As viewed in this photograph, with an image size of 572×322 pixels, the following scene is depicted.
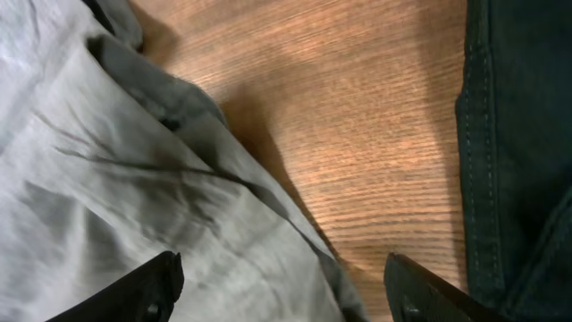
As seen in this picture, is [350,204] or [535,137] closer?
[535,137]

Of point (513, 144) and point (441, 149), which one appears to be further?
point (441, 149)

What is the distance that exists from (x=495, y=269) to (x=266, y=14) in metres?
0.154

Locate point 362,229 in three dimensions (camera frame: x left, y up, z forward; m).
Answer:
(-0.037, -0.032, 0.136)

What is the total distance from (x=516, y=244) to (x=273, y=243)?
0.336ft

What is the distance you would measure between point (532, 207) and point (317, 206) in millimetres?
83

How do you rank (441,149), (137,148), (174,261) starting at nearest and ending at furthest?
(174,261) < (441,149) < (137,148)

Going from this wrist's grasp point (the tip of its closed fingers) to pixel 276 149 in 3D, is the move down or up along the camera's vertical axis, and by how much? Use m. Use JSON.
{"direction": "up", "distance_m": 0.040}

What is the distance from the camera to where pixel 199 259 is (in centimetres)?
16.1

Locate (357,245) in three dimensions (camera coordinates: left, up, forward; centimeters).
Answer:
(-3.5, -4.0, 13.7)

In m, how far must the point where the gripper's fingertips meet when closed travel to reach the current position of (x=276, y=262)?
0.058

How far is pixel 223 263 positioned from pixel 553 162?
0.149m

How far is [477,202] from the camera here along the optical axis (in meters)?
0.113

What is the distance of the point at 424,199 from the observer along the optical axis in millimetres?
126

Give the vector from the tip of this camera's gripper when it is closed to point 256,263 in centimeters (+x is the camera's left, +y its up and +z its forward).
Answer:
(1.4, -2.0, 5.9)

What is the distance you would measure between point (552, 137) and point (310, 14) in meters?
0.110

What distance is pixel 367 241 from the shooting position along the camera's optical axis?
0.135m

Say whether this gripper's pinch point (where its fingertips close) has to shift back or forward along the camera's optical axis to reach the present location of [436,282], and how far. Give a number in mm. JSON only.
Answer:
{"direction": "back", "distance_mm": 24}

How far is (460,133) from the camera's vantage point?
4.55 inches

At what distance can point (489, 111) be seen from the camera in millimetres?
106

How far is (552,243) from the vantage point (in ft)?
0.327

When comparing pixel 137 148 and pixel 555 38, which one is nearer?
pixel 555 38

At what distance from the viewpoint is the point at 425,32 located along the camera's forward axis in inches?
4.89

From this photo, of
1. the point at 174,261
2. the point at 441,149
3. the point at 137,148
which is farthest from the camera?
the point at 137,148

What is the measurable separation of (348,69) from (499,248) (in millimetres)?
96

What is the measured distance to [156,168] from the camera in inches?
5.92

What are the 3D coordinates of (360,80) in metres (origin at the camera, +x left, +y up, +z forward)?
(-0.036, 0.037, 0.134)
